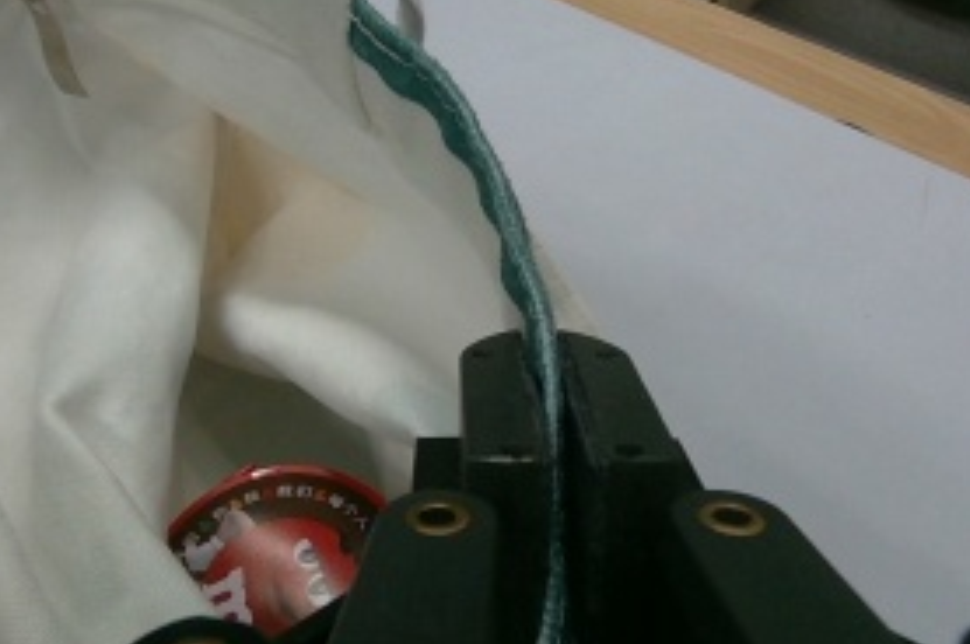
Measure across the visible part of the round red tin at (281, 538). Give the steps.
True size ≈ 4.2 cm
Edge pixels: (209, 593), (360, 479)
Size in the image = √((360 - 209)² + (593 - 479)²) = 189 px
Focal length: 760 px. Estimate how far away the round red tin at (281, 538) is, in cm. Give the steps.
Distance = focal length · true size / size in the image = 760 · 4.2 / 189 = 16.9 cm
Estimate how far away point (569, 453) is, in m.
0.088
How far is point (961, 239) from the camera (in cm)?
33.4
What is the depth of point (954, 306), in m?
0.311
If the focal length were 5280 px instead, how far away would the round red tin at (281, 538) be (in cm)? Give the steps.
Distance = focal length · true size / size in the image = 5280 · 4.2 / 189 = 117.3 cm
